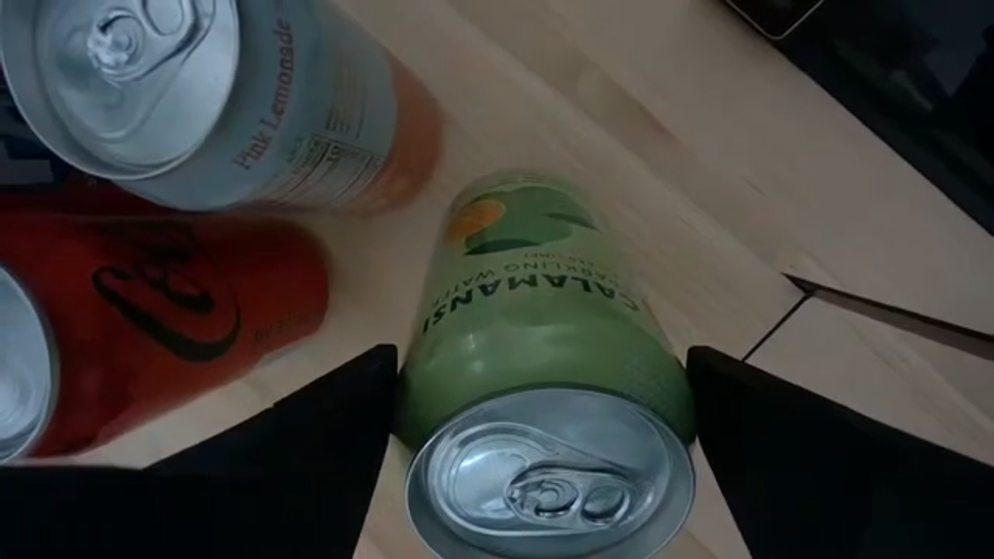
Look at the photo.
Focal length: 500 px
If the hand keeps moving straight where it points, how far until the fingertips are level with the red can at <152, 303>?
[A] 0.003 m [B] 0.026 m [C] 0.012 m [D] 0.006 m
B
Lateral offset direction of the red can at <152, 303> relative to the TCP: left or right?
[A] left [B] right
A
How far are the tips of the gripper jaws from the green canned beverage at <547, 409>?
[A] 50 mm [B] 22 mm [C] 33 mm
B
